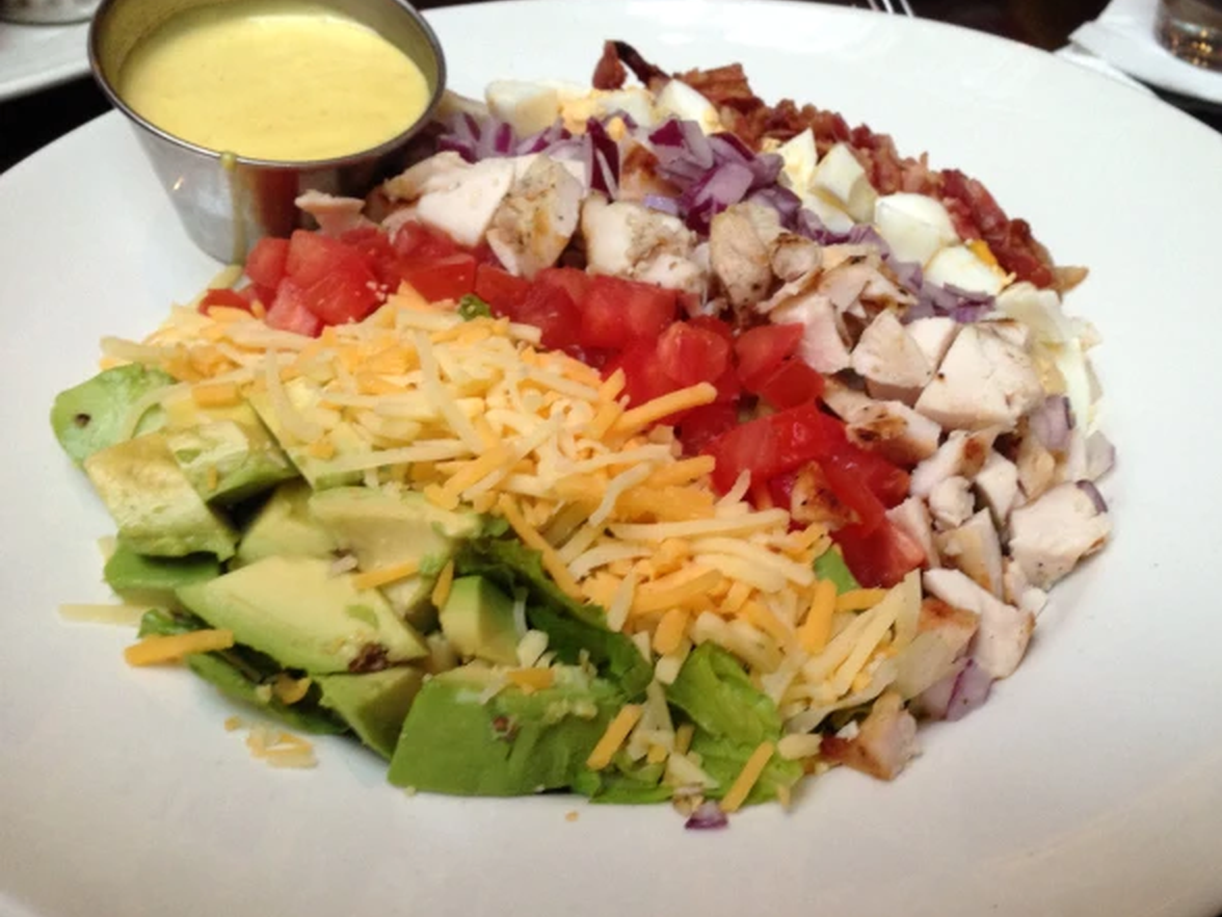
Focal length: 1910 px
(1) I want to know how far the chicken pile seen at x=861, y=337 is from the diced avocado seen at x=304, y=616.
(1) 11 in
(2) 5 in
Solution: (2) 5 in
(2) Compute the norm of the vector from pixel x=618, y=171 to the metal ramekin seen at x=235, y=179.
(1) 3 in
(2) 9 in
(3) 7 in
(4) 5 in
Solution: (1) 3 in
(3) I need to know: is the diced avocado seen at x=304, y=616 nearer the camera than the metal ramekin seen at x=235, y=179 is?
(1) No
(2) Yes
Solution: (2) Yes
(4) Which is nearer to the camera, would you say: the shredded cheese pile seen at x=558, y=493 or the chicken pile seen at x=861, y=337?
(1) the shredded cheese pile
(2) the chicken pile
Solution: (1) the shredded cheese pile
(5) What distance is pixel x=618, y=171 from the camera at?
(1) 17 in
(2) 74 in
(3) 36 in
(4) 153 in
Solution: (1) 17 in
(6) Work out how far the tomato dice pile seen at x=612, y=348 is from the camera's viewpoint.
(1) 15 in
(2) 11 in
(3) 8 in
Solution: (1) 15 in
